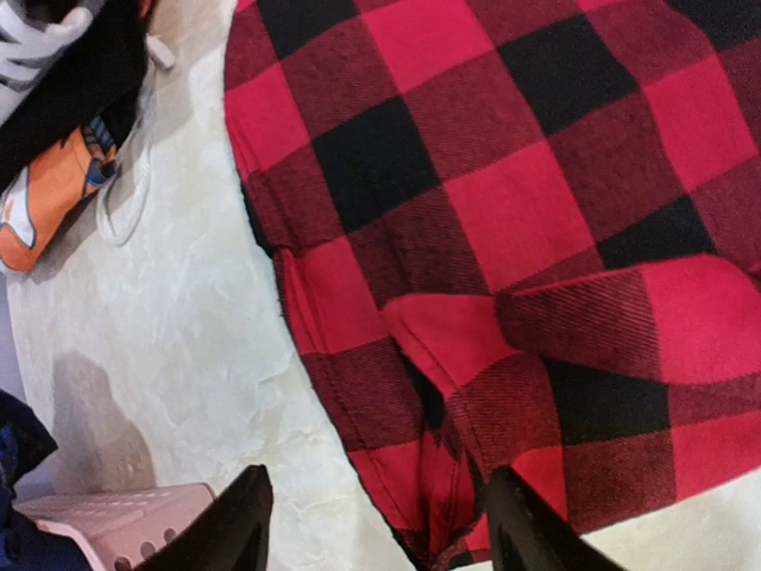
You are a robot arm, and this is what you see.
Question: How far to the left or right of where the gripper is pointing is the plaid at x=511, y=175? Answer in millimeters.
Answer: Seen from the wrist camera, the plaid at x=511, y=175 is offset from the fingertips by 44 mm to the right.

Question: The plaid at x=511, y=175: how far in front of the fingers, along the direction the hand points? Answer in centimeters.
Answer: Projected onto the approach axis, the distance from the fingertips to the plaid at x=511, y=175 comes to 6.8 cm.

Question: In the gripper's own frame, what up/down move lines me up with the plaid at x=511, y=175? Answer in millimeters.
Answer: The gripper's vertical error to the plaid at x=511, y=175, expressed in its own frame, is 65 mm up.

